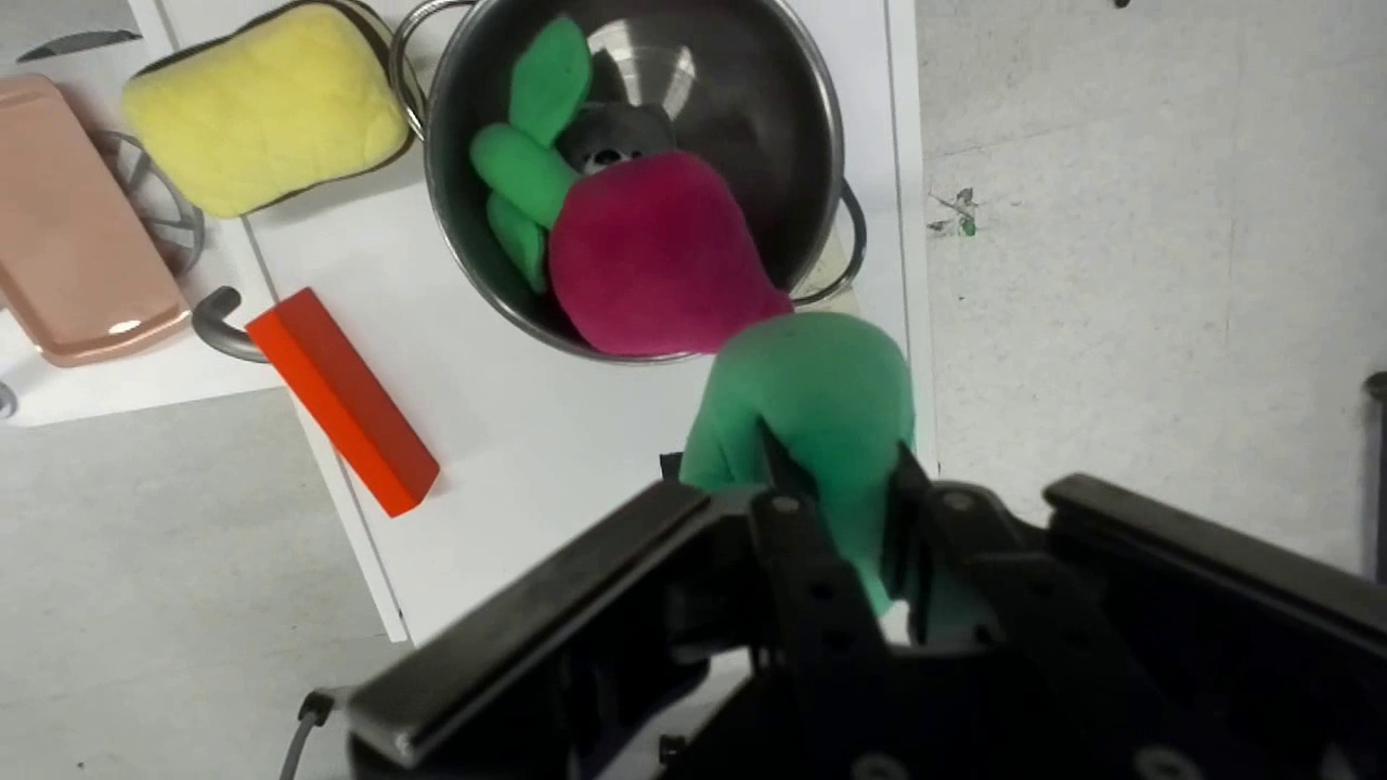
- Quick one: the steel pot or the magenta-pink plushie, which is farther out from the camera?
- It would be the steel pot.
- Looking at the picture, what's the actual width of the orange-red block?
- It's about 2.8 centimetres across.
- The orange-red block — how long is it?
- 8.9 centimetres end to end.
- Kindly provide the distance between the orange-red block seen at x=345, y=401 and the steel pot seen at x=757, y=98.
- That's roughly 18.2 centimetres.
